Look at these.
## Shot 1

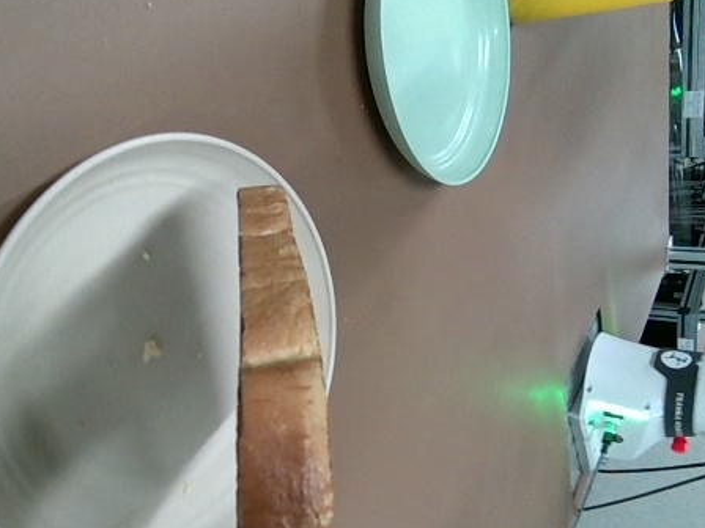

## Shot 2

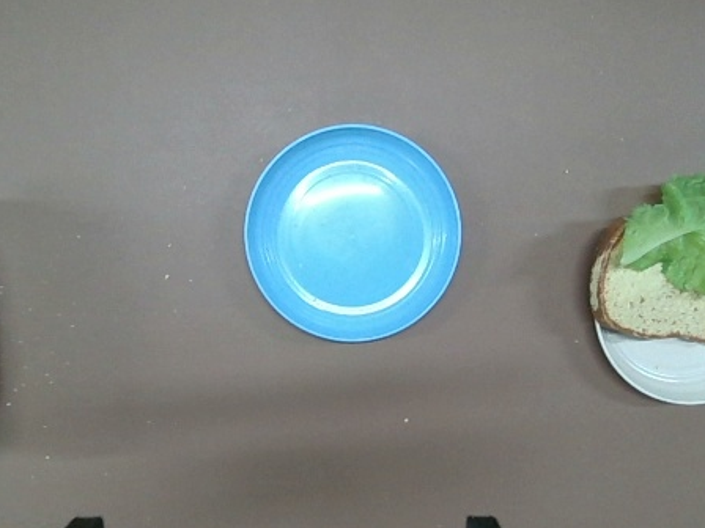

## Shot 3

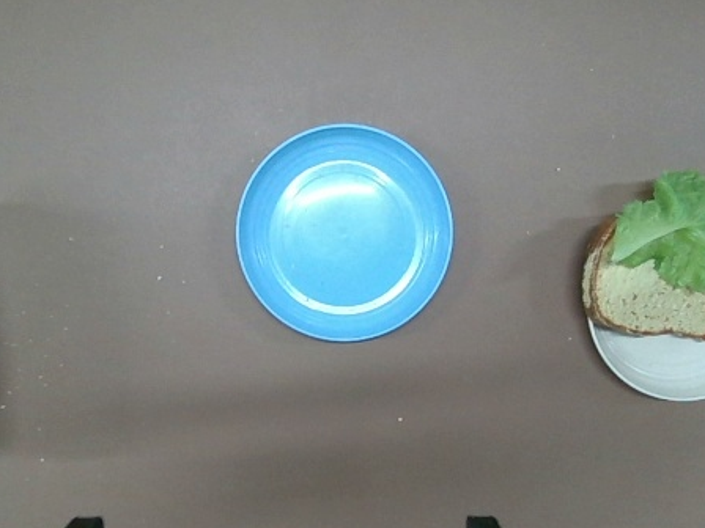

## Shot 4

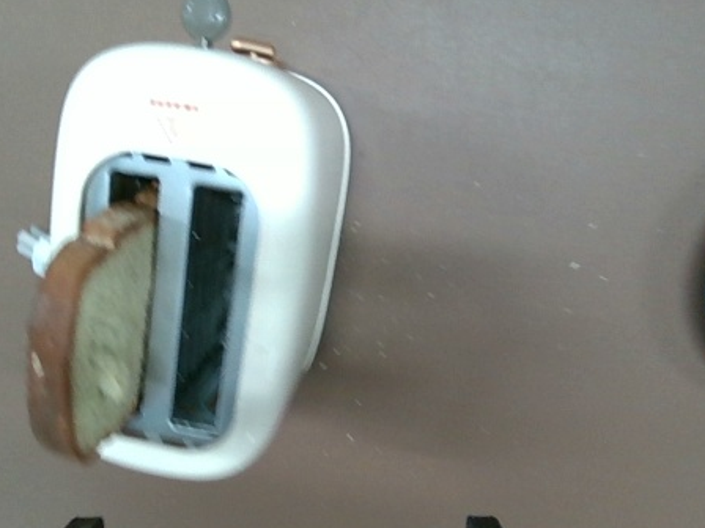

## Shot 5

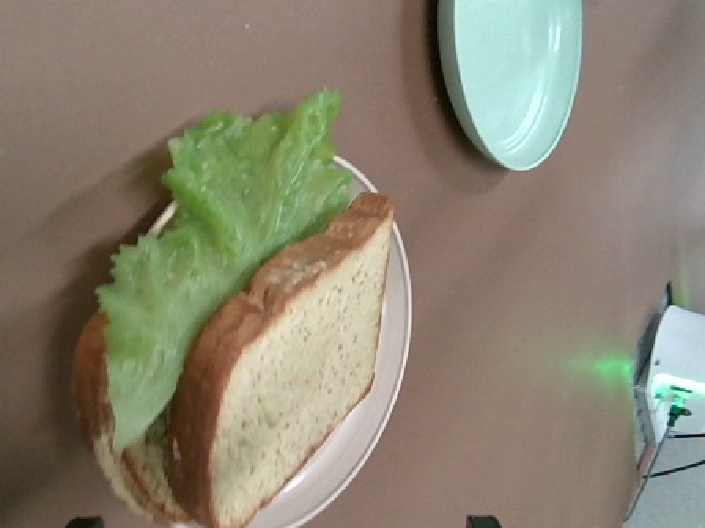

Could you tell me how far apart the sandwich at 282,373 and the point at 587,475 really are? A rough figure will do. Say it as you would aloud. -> Sixty-six centimetres.
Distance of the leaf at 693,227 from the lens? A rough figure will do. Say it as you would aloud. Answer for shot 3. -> Fifty-six centimetres.
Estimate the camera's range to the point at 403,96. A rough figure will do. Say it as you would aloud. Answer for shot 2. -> Fifty-nine centimetres.
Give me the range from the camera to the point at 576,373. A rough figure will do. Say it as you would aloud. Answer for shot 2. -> Sixty-one centimetres.
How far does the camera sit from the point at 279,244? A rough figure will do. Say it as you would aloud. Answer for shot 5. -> Twenty-six centimetres.
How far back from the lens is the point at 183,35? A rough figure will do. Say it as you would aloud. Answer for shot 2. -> Fifty-seven centimetres.
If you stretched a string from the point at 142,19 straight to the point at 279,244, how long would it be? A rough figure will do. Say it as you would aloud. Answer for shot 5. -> Eleven centimetres.
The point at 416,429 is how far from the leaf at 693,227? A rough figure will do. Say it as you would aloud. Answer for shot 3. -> Thirty-two centimetres.
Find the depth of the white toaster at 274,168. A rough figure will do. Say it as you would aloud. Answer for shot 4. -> Twenty-eight centimetres.
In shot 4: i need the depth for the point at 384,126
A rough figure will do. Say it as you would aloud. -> Forty-three centimetres.
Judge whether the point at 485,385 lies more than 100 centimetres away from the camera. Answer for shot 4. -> No.
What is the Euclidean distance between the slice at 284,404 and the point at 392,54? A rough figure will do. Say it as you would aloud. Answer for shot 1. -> Thirty-five centimetres.
